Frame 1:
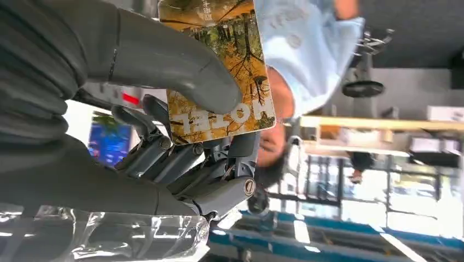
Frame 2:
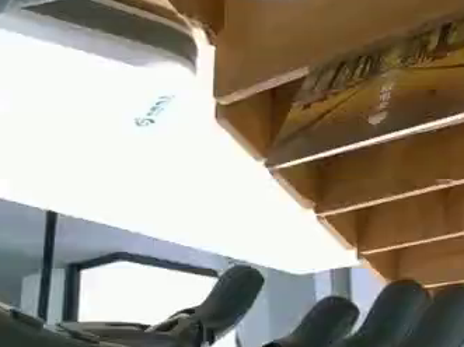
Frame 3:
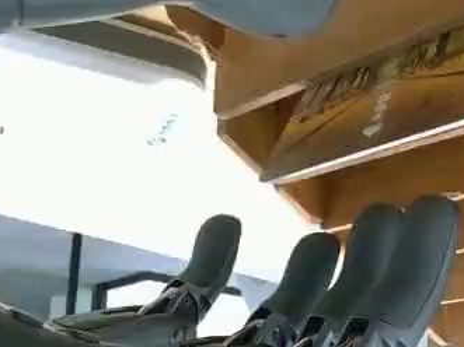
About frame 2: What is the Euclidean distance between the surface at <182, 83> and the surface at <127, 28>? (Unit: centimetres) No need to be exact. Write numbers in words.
Three centimetres
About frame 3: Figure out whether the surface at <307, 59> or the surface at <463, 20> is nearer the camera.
The surface at <463, 20>
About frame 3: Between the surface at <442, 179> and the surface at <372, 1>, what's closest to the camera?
The surface at <372, 1>
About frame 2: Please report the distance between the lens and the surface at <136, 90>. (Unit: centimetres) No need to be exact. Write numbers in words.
Twenty-eight centimetres
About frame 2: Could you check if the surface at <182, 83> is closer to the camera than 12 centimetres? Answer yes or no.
No
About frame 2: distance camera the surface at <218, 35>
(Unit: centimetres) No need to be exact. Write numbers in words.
Eighteen centimetres
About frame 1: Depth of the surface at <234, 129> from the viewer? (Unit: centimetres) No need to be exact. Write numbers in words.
Twelve centimetres
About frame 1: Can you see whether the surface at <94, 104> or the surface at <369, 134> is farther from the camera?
The surface at <369, 134>
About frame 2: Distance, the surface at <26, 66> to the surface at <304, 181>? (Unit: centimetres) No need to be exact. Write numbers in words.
Thirteen centimetres
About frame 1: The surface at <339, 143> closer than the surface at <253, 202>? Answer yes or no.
No
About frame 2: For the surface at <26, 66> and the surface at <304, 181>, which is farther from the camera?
The surface at <26, 66>
